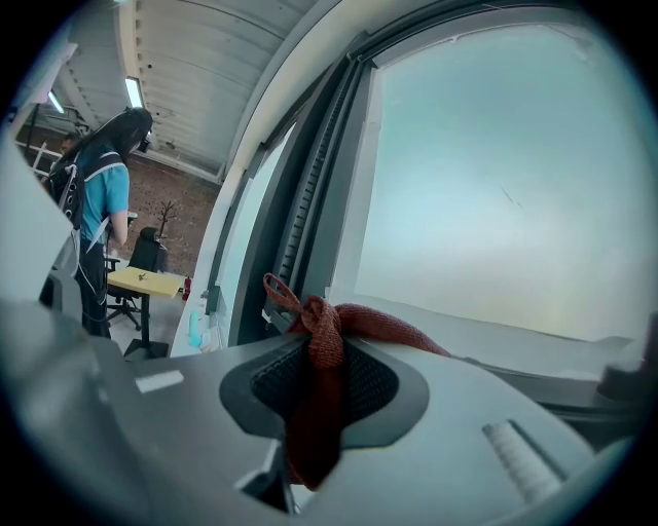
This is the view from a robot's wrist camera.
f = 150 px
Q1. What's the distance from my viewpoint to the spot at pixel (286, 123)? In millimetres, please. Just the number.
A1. 1284

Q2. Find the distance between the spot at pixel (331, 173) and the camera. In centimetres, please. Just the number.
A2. 23.6

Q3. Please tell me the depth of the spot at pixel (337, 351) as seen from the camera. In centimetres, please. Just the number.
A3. 8.6

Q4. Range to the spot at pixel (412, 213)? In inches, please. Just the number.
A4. 6.8

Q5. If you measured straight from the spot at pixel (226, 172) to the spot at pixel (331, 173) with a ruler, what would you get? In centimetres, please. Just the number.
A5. 366.0

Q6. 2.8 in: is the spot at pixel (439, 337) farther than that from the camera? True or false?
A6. True

